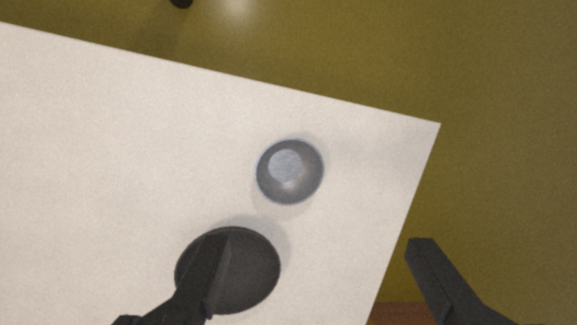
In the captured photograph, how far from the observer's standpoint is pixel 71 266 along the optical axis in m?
0.33

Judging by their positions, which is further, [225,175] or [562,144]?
[562,144]

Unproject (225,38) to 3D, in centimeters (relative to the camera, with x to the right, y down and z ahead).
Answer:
(-24.5, -48.1, 99.2)

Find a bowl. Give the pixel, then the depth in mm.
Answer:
(289, 171), 351 mm

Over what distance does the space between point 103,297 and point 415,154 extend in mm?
501

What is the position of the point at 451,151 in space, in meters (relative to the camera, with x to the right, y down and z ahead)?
(0.886, -0.059, 1.382)

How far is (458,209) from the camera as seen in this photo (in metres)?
1.52

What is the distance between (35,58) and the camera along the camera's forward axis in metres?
0.26

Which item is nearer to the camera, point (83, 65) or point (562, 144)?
point (83, 65)

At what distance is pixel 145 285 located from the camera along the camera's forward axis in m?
0.36

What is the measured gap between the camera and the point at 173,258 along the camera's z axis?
1.173ft

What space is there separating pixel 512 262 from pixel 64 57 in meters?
2.49

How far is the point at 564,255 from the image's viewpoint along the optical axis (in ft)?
6.17

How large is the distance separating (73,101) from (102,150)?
5.9 cm

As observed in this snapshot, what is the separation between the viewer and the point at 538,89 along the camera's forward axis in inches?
54.32

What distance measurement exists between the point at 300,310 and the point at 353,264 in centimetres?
12.4

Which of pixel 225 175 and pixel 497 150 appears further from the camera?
pixel 497 150

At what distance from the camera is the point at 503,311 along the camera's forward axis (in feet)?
6.34
